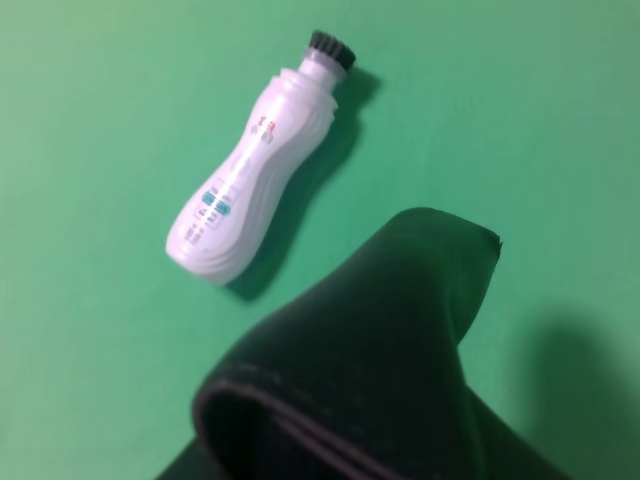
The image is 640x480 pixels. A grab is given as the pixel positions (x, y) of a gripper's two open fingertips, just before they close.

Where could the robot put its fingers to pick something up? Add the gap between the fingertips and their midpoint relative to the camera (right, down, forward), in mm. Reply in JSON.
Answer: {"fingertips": [[233, 143], [322, 205]], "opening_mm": 72, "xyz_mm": [-23, -40, 337]}

